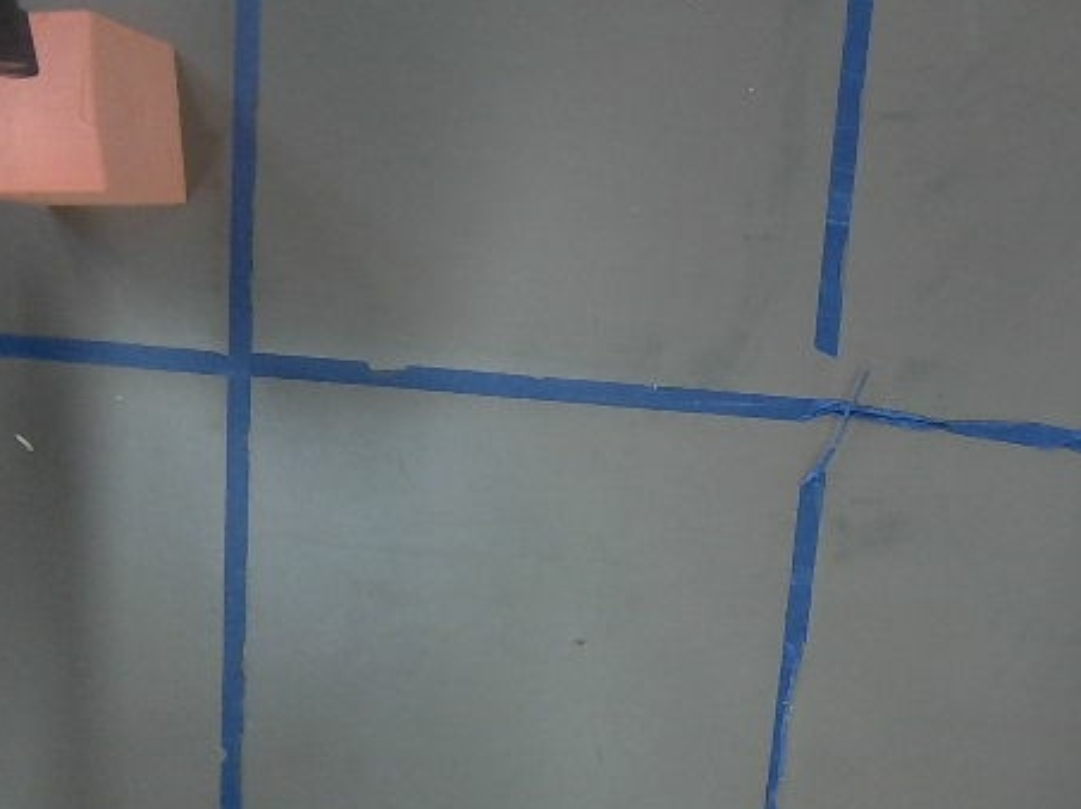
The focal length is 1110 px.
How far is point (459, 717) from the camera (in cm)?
49.0
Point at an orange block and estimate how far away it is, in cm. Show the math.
Pixel: (84, 132)
Edges: (63, 13), (63, 204)
Size in pixels = 204 − 13 = 191 px
Physical size ≈ 6.6 cm
Depth = focal length × physical size / size in pixels = 1110 × 6.6 / 191 = 38.4 cm
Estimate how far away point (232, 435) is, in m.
0.472
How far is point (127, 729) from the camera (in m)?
0.496
